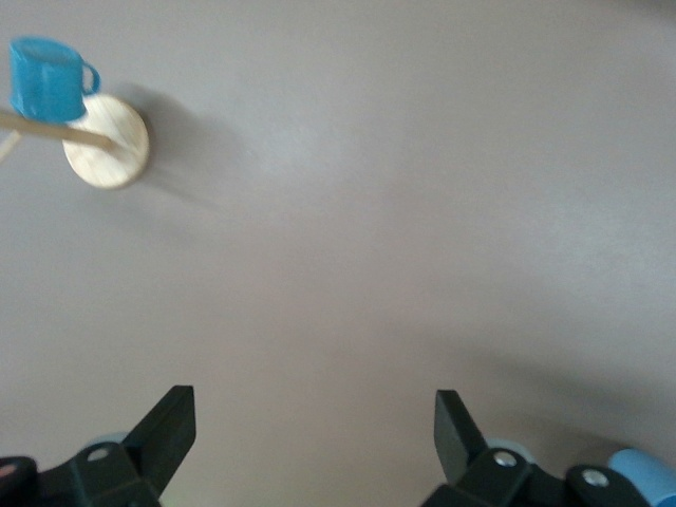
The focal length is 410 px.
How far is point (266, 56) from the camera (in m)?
0.552
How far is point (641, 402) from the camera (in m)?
0.542
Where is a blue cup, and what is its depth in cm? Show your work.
Position in the image: (48, 69)
Opposite edges: (54, 41), (54, 123)
Apparent size = 123 - 41 = 82 px
Actual size: about 8.6 cm
Depth = focal length * actual size / apparent size = 410 * 8.6 / 82 = 43.0 cm
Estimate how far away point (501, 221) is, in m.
0.538
